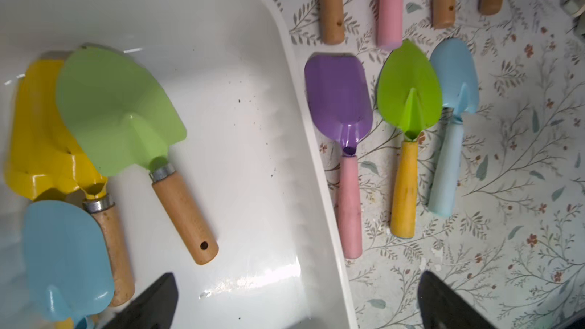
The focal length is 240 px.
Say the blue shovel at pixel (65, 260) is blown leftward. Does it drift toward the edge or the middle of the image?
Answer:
The edge.
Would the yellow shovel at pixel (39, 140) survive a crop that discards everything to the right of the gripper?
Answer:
Yes.
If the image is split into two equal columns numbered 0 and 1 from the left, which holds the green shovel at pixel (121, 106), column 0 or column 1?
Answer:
Column 0.
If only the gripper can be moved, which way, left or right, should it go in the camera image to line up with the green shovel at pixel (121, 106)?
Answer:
Left.
